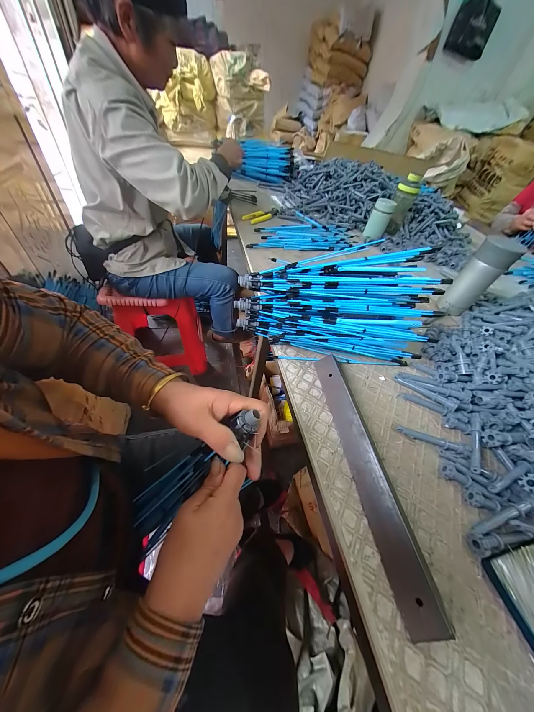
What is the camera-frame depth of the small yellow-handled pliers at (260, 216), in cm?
81.0
